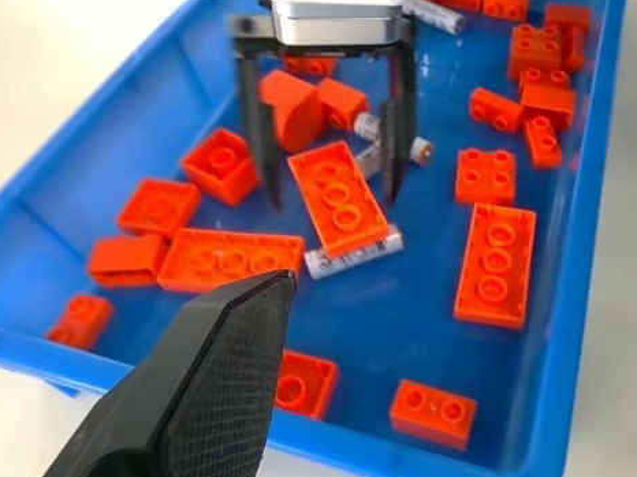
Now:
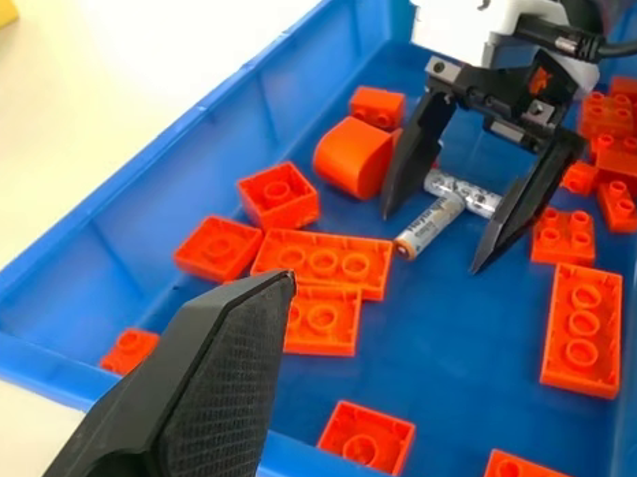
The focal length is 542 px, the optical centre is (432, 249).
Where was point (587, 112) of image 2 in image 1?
[515, 47]
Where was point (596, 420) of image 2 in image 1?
[505, 349]
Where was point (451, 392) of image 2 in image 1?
[374, 331]
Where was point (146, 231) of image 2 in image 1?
[79, 201]
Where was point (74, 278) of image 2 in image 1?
[11, 252]
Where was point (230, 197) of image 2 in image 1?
[165, 159]
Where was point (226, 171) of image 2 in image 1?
[155, 134]
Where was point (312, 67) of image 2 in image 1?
hidden
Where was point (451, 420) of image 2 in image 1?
[374, 356]
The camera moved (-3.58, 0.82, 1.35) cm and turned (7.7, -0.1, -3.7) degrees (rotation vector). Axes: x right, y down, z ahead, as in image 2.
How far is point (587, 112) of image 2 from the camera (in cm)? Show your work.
Match in image 1: (515, 47)
Lens distortion: small
Corrected for the turn = (515, 47) rotated by (-7.7, 0.1, 3.7) degrees = (523, 132)
Disparity in x = 523 - 587 = -64 px
Pixels from centre = 523 - 432 = 91 px
Depth = (focal length * move right - pixels from centre * move ahead) / disparity = (542 * (-3.58) - 91 * 1.35) / (-64) = (-1940.36 - 122.85) / (-64) = -2063.21 / (-64) = 32.2 cm
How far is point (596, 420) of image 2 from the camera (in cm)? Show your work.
Match in image 1: (505, 349)
Lens distortion: small
Corrected for the turn = (505, 349) rotated by (-7.7, 0.1, 3.7) degrees = (499, 431)
Disparity in x = 499 - 596 = -97 px
Pixels from centre = 499 - 432 = 67 px
Depth = (focal length * move right - pixels from centre * move ahead) / disparity = (542 * (-3.58) - 67 * 1.35) / (-97) = (-1940.36 - 90.45) / (-97) = -2030.81 / (-97) = 20.9 cm
